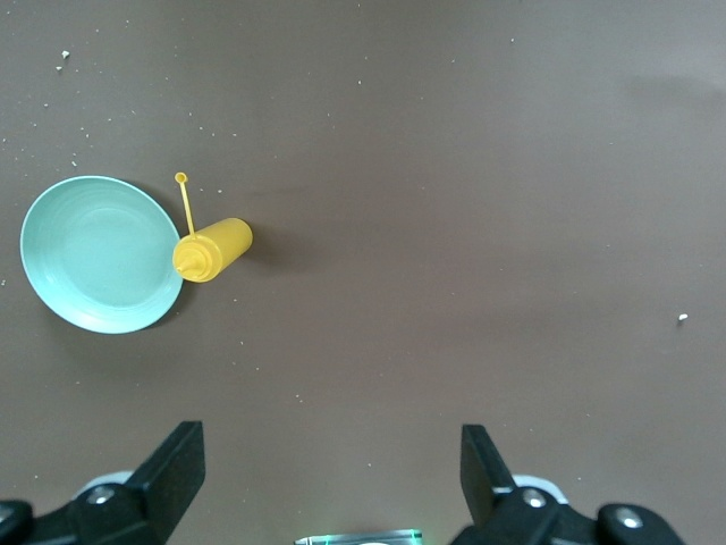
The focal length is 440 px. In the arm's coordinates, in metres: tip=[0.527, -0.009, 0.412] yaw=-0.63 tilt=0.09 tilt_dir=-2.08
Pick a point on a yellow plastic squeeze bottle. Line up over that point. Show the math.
Yellow plastic squeeze bottle: at (205, 252)
Where the gripper would land: (350, 255)
Offset right in the picture ≈ -0.134 m
Offset up in the picture ≈ 0.030 m
Picture right, in the arm's axes = (cos(yaw), sin(yaw)) = (cos(-0.63), sin(-0.63)) = (0.808, -0.589)
Picture up, in the arm's axes = (-sin(yaw), cos(yaw)) = (0.589, 0.808)
Move = offset right × picture right + offset up × picture up = -0.134 × (0.808, -0.589) + 0.030 × (0.589, 0.808) = (-0.091, 0.103) m
Target = tip + move = (0.527, -0.009) + (-0.091, 0.103) = (0.436, 0.094) m
Length of the move = √((-0.091)² + 0.103²) = 0.137 m
Lined up already (within 0.02 m)? 0.137 ≥ 0.02, so no
